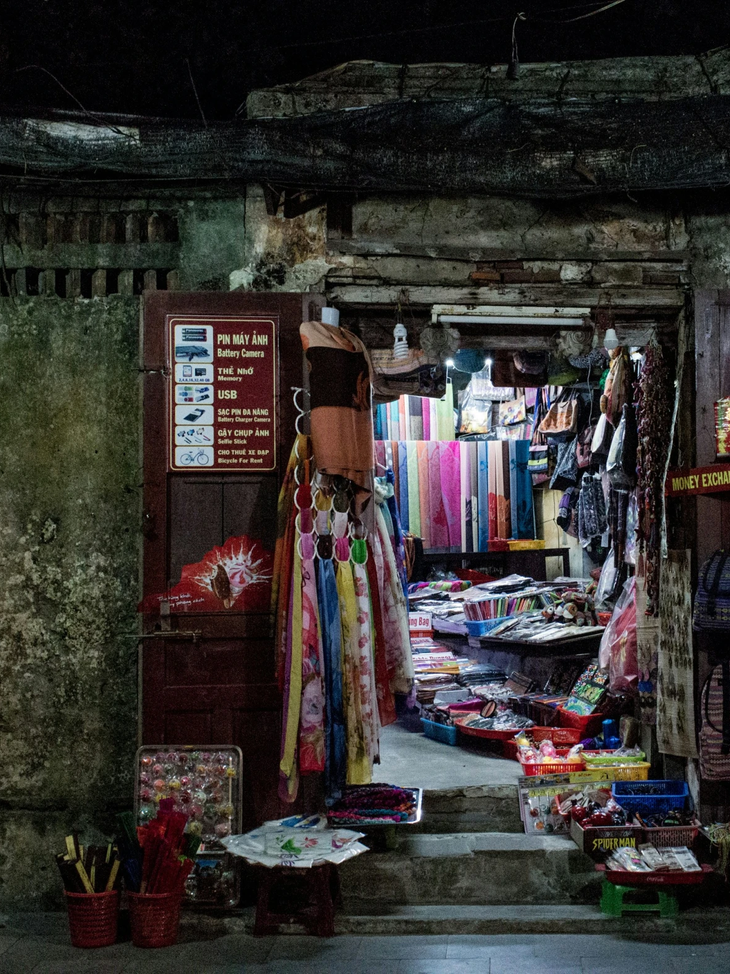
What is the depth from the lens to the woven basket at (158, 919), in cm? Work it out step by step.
Opposite edges: (155, 893), (155, 947)
Actual size across the line of sight ≈ 26.8 cm
Size in pixels = 947 - 893 = 54 px
Focal length ≈ 980 px
Distance from the camera = focal length × actual size / size in pixels = 980 × 26.8 / 54 = 486.4 cm
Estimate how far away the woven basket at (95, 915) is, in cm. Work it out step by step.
Opposite edges: (91, 893), (91, 948)
Actual size across the line of sight ≈ 26.9 cm
Size in pixels = 948 - 893 = 55 px
Distance from the camera = focal length × actual size / size in pixels = 980 × 26.9 / 55 = 479.3 cm
